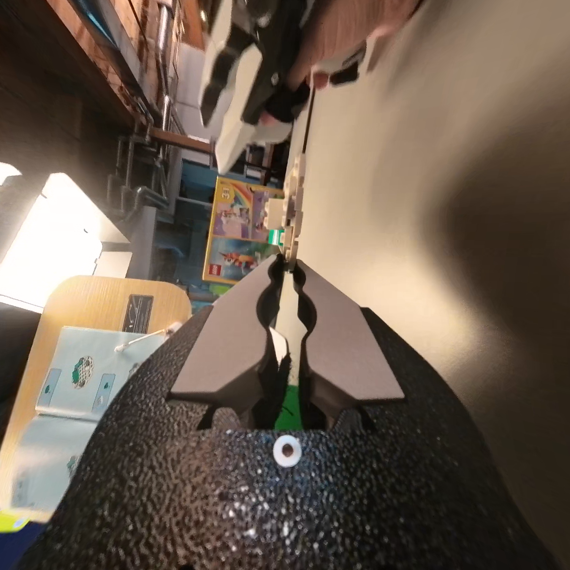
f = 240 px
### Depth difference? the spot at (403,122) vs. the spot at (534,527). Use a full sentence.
Behind the spot at (534,527), at a greater camera distance, sits the spot at (403,122), by 8.8 centimeters.

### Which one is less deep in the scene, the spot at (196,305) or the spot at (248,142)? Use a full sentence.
Of the spot at (196,305) and the spot at (248,142), the camera is closer to the spot at (248,142).

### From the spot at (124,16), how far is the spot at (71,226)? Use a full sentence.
In the real scene, the spot at (124,16) and the spot at (71,226) are separated by 570.2 centimeters, point to point.

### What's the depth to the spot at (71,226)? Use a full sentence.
Along the camera's viewing axis, the spot at (71,226) is 47.8 centimeters out.

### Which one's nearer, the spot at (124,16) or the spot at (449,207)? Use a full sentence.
Comparing the spot at (124,16) with the spot at (449,207), the nearer to the camera is the spot at (449,207).

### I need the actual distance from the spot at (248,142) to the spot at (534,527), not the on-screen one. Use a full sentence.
A string stretched from the spot at (248,142) to the spot at (534,527) would measure 26.0 centimeters.

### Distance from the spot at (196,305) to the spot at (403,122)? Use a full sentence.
The distance of the spot at (403,122) from the spot at (196,305) is about 298.0 centimeters.

